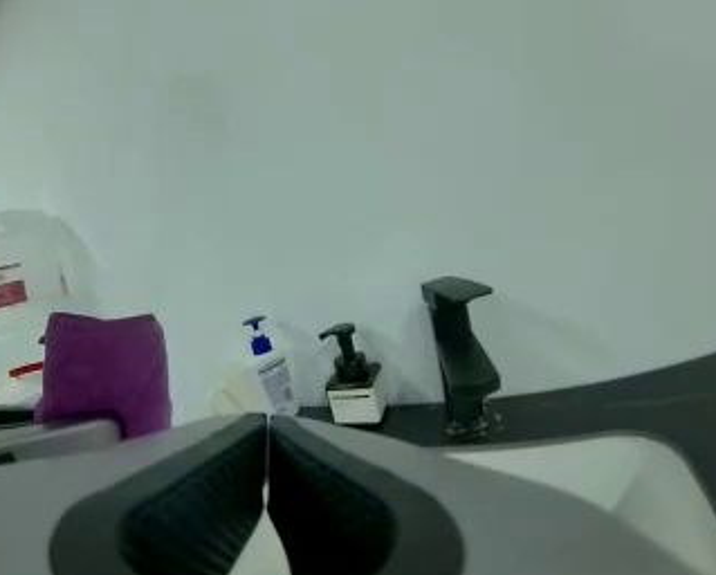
**Question:** Say the depth of the dispenser seen at (351, 382). [inches]
**Answer:** 19.2

**Question:** Estimate how far from the lens the surface at (353, 288) is. [inches]
**Answer:** 19.8

**Question:** I'd like the distance from the camera to the surface at (375, 236). [inches]
**Answer:** 18.7

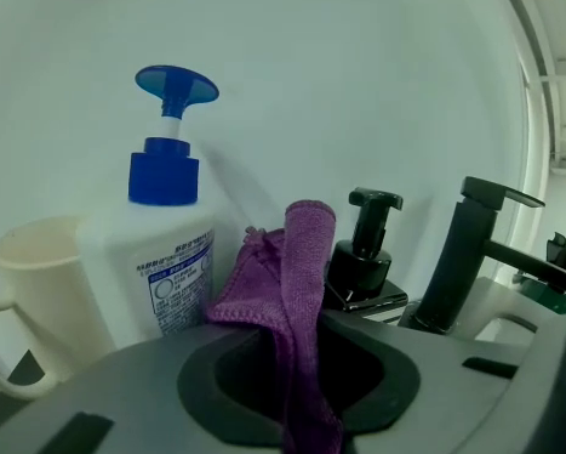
**Question:** Say the depth of the black pump soap dispenser seen at (369, 257). [inches]
**Answer:** 4.7

**Question:** Estimate how far from the lens the purple cloth seen at (302, 272) is. [inches]
**Answer:** 3.7

**Question:** I'd like the distance from the camera to the surface at (216, 213). [inches]
**Answer:** 5.1

